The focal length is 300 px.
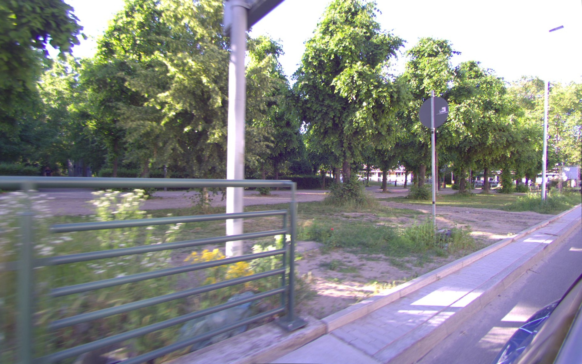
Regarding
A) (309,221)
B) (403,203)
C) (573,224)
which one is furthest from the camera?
(403,203)

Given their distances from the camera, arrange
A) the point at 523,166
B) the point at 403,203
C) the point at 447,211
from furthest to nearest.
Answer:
the point at 523,166, the point at 403,203, the point at 447,211

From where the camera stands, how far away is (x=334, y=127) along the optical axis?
14024mm

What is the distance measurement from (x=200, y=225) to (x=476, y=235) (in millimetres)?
6624

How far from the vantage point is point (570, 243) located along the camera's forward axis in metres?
7.38

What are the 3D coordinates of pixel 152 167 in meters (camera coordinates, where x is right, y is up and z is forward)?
(-4.37, 0.34, 9.74)

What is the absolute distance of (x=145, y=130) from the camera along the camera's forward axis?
8142 mm

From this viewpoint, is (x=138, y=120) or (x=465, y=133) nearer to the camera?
(x=138, y=120)

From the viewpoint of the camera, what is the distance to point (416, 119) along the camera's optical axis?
18.3 meters

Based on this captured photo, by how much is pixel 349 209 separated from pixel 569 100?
2223 inches

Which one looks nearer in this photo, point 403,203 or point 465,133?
point 403,203

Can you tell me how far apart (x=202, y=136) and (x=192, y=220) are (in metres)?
2.40

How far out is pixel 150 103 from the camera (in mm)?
8218

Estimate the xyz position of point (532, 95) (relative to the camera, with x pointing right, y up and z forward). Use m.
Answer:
(48.53, 15.71, 59.47)

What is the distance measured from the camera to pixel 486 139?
2098cm

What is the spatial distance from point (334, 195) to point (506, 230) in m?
7.05

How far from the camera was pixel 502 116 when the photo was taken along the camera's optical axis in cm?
2233

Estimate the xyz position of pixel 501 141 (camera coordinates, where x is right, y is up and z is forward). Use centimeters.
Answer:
(1494, 245, 2097)

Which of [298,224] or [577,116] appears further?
[577,116]

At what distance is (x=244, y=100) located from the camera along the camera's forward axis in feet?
11.0

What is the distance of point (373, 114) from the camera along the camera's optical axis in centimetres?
1380

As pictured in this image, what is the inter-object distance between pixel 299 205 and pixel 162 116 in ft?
20.5

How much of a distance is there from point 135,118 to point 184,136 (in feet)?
4.71
